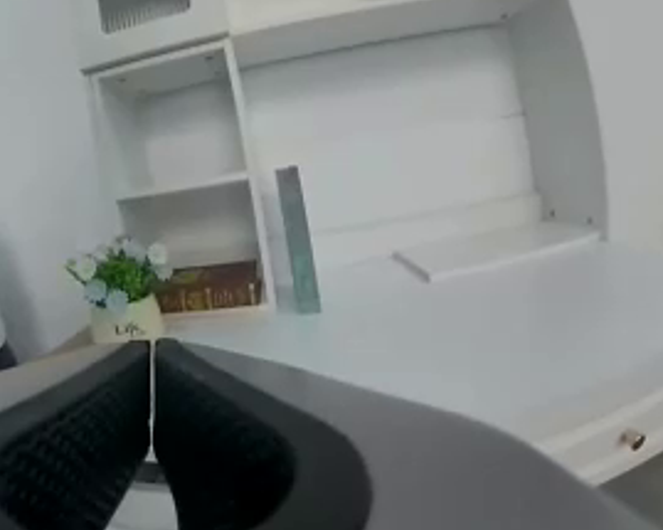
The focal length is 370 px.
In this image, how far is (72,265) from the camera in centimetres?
48.1

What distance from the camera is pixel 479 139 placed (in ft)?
3.10

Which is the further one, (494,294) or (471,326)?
(494,294)

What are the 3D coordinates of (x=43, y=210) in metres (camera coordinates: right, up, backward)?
(-0.759, 0.115, -0.796)

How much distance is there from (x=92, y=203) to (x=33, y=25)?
1.850 feet

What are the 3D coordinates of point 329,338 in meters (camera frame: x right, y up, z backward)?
(-0.001, -0.106, -0.579)

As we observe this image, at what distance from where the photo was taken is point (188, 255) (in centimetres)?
87.5

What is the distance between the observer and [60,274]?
0.85 m

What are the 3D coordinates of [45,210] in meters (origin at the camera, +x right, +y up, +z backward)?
(-0.750, 0.115, -0.797)

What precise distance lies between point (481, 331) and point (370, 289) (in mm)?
246

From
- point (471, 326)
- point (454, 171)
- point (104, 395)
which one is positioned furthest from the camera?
point (454, 171)

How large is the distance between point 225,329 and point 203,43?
19.81 inches

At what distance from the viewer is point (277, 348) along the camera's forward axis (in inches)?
21.84

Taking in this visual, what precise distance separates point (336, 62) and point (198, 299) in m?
0.63

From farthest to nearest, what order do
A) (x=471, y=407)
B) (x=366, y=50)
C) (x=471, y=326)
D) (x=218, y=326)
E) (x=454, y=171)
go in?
1. (x=454, y=171)
2. (x=366, y=50)
3. (x=218, y=326)
4. (x=471, y=326)
5. (x=471, y=407)

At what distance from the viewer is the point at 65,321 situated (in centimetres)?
88.6

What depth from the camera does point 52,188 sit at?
785 millimetres

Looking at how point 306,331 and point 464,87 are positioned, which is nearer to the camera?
point 306,331

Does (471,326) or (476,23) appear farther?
(476,23)

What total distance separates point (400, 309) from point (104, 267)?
477mm

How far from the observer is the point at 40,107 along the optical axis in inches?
28.27

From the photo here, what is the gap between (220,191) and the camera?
2.812 ft

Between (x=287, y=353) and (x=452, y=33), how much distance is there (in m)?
0.84
